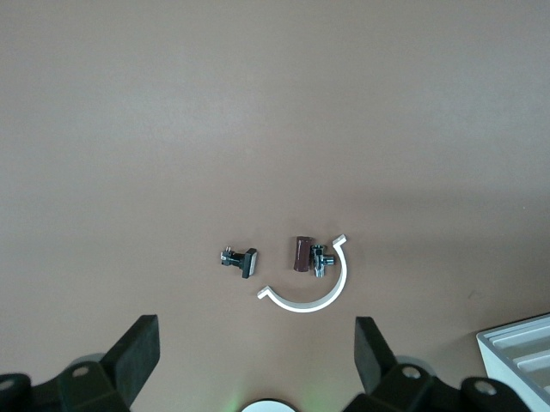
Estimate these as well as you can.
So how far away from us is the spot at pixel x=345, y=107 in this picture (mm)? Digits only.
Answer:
577
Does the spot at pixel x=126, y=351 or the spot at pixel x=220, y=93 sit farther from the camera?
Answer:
spot at pixel x=220, y=93
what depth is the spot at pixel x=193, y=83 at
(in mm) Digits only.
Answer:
583
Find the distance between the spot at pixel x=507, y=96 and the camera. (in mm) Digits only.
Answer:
561
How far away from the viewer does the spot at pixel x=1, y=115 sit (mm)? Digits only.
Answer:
610
